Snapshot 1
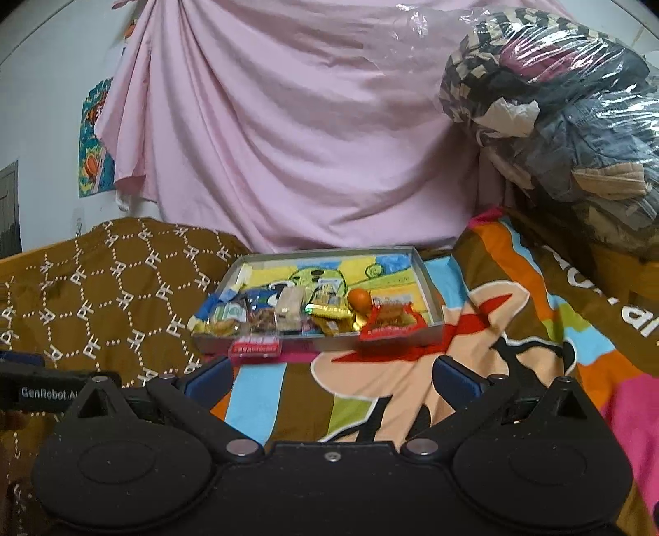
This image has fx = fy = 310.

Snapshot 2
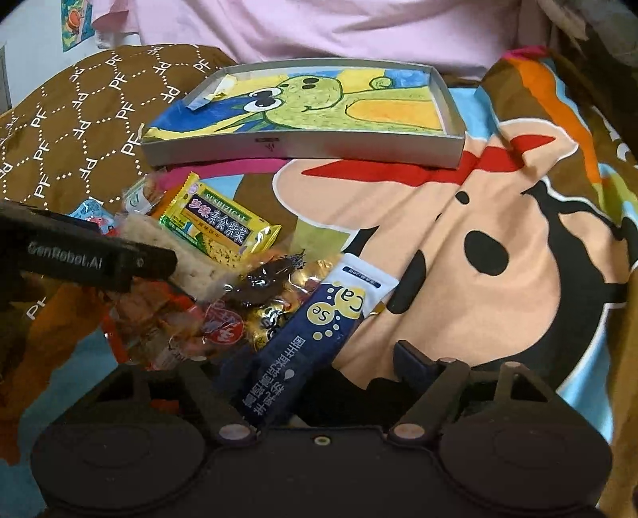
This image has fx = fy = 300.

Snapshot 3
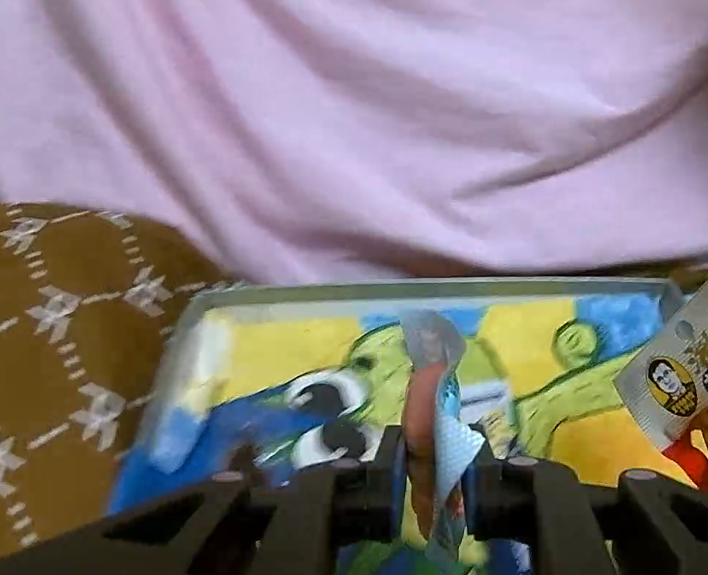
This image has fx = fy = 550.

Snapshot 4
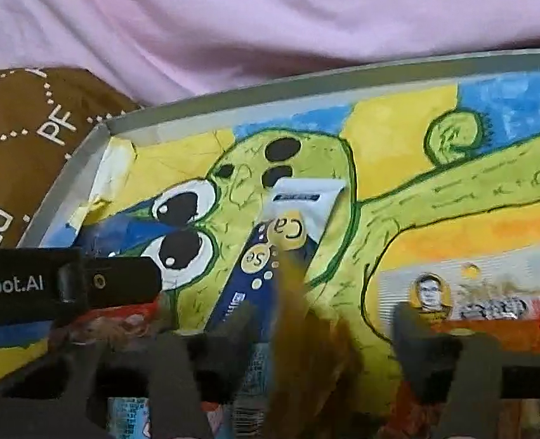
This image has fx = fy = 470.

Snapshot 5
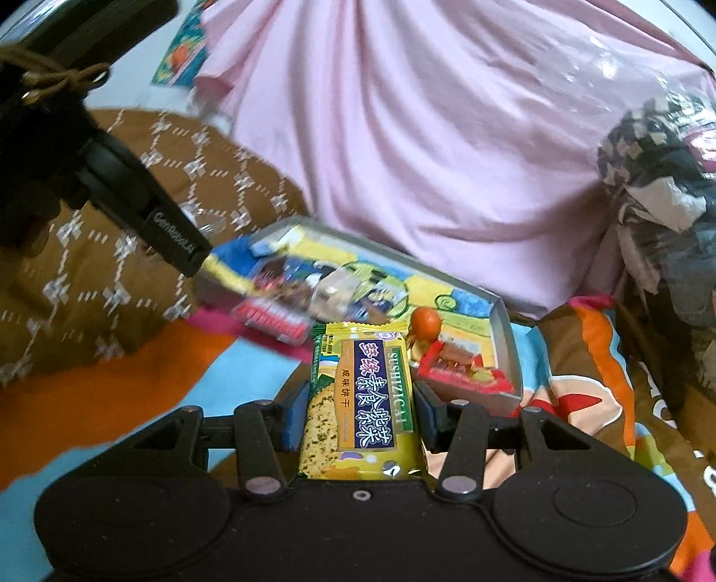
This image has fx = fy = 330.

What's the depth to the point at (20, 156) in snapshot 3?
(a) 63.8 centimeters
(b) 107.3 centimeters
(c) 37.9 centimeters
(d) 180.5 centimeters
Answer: (c) 37.9 centimeters
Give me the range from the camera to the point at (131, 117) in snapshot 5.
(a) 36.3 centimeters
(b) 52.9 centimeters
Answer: (a) 36.3 centimeters
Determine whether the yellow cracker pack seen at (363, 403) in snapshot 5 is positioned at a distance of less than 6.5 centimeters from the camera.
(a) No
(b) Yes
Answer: (a) No
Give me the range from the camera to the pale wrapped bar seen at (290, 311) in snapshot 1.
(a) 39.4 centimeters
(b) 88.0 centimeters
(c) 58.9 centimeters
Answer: (a) 39.4 centimeters
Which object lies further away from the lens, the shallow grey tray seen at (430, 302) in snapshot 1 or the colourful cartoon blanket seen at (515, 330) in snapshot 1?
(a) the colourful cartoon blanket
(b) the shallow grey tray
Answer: (b) the shallow grey tray
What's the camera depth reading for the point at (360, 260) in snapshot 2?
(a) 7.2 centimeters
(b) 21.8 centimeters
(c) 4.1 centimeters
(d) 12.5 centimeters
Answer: (b) 21.8 centimeters
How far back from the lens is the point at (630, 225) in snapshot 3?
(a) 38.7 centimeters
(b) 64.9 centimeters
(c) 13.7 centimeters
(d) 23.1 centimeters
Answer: (a) 38.7 centimeters
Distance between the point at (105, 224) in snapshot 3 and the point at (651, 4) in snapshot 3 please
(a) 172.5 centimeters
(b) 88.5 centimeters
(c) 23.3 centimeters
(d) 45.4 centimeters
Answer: (d) 45.4 centimeters
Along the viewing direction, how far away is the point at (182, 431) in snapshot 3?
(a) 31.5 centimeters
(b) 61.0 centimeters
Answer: (a) 31.5 centimeters
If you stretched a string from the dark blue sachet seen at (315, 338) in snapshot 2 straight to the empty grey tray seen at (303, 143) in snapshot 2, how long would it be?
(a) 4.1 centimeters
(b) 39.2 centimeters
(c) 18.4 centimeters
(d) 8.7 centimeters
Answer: (c) 18.4 centimeters
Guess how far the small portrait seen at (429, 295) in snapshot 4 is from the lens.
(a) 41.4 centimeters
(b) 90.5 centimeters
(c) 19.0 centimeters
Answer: (c) 19.0 centimeters
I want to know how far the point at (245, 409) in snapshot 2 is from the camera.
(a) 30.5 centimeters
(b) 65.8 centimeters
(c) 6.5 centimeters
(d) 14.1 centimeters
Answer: (d) 14.1 centimeters
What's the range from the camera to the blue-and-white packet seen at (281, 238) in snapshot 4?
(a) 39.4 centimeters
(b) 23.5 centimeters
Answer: (b) 23.5 centimeters
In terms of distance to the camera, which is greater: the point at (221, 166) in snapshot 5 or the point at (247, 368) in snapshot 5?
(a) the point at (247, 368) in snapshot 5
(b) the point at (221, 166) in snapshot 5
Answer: (b) the point at (221, 166) in snapshot 5
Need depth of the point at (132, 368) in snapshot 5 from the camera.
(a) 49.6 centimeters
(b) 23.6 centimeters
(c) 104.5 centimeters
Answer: (b) 23.6 centimeters
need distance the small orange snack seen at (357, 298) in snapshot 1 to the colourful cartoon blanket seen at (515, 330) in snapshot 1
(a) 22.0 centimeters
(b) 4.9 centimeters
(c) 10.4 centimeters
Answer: (a) 22.0 centimeters
